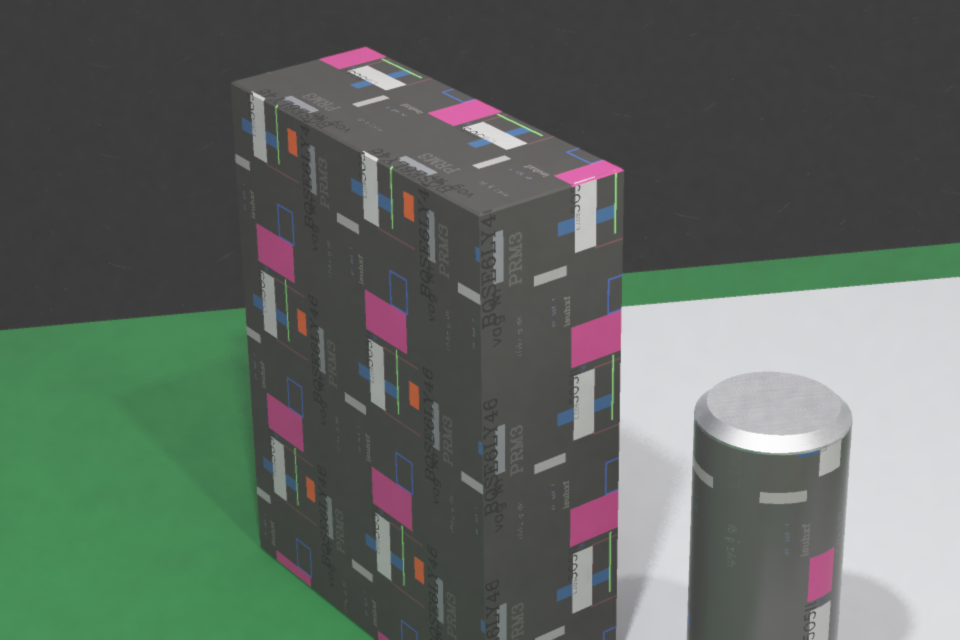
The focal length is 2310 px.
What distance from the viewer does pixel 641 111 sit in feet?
10.982

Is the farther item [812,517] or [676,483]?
[676,483]

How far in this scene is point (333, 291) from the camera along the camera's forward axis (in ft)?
2.755

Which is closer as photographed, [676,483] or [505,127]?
[505,127]

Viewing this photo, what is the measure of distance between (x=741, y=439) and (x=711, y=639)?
0.082 m

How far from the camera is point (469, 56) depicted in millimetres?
3561

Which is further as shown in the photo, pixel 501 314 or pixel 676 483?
pixel 676 483

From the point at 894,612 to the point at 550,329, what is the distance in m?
0.212

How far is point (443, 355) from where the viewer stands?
79.0 centimetres

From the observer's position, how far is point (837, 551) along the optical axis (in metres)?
0.788

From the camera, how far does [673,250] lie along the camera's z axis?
2921 mm

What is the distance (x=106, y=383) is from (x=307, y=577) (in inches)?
8.05

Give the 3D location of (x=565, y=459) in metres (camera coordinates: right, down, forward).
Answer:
(0.030, 0.049, 0.814)

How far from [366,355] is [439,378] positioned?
0.046 metres

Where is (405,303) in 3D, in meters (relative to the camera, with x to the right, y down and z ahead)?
(-0.026, -0.006, 0.801)

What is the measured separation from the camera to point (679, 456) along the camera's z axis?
39.88 inches

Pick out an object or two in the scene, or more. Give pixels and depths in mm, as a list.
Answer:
- box (431, 353): 796 mm

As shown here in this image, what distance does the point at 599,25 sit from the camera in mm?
3681
